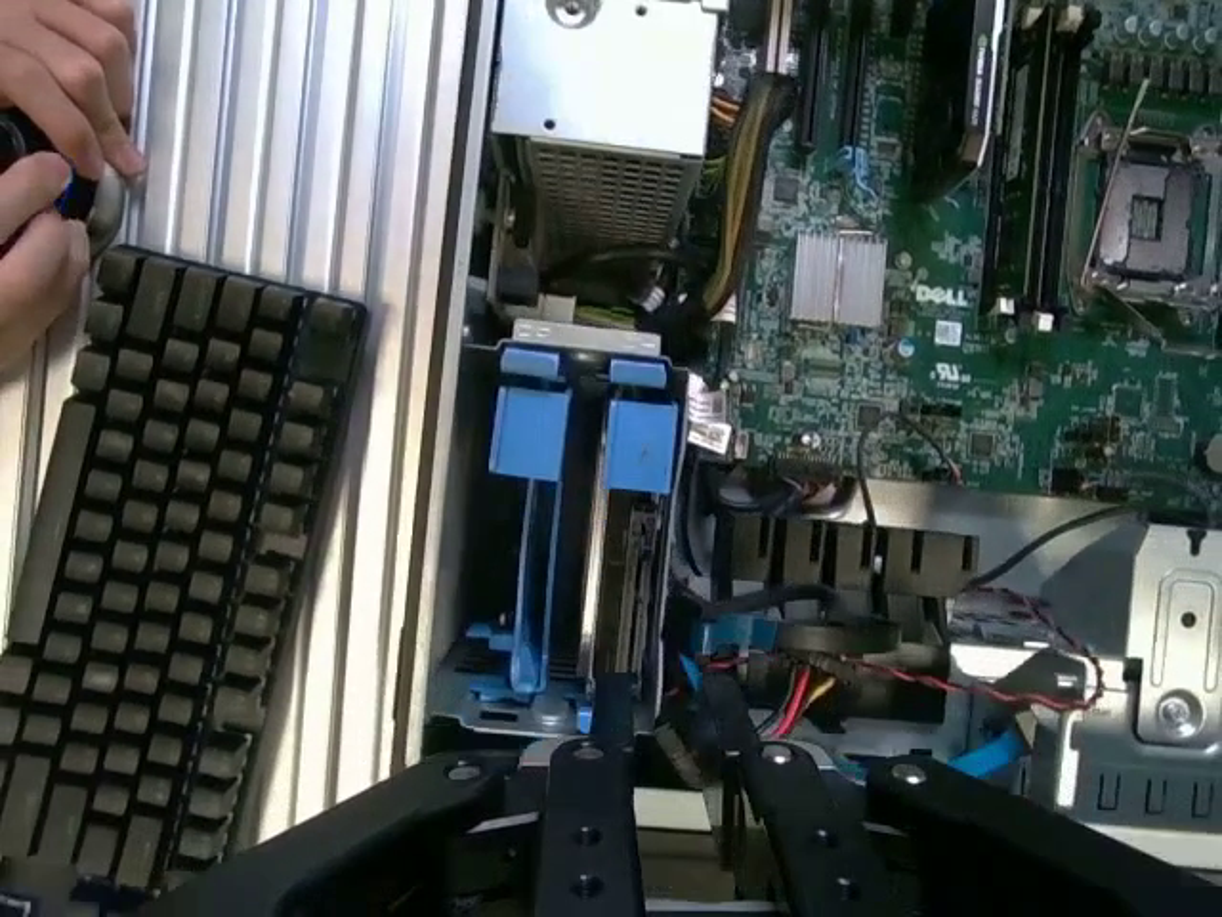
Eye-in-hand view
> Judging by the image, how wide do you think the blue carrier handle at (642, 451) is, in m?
Around 0.021 m across.
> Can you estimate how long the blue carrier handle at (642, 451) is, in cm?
It's about 3.9 cm long.
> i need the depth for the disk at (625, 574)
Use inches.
Its depth is about 9.2 in.
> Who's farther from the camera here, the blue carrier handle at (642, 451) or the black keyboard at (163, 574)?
Farther: the black keyboard
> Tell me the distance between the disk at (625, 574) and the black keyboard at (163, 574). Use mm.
Around 244 mm, point to point.
